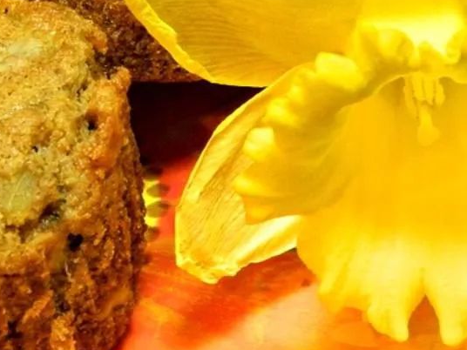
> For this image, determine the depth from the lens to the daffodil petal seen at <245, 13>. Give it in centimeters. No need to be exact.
26 centimeters.
